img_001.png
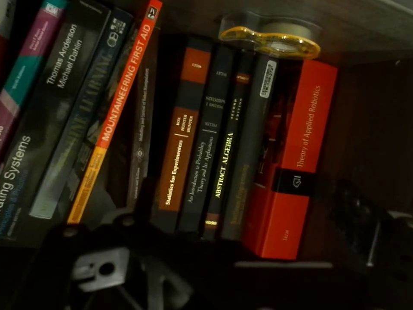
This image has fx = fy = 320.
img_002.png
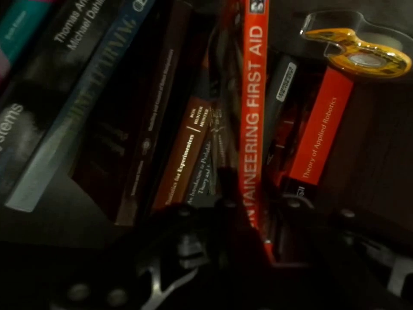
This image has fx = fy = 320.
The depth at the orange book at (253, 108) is 140 mm.
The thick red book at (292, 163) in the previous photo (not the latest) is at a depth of 377 mm.
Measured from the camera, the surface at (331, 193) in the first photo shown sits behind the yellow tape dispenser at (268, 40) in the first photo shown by 91 mm.
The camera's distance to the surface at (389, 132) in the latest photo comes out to 340 mm.
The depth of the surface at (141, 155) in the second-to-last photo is 360 mm.
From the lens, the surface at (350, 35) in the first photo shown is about 281 mm away.
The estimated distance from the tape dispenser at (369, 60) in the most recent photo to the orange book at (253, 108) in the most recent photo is 176 mm.
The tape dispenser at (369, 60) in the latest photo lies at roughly 265 mm from the camera.
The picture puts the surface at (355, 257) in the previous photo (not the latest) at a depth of 333 mm.
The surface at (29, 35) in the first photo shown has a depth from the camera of 288 mm.
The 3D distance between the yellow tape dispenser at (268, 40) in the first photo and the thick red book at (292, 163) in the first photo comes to 155 mm.
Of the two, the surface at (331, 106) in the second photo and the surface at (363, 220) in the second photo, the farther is the surface at (331, 106) in the second photo.
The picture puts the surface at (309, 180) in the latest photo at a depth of 373 mm.
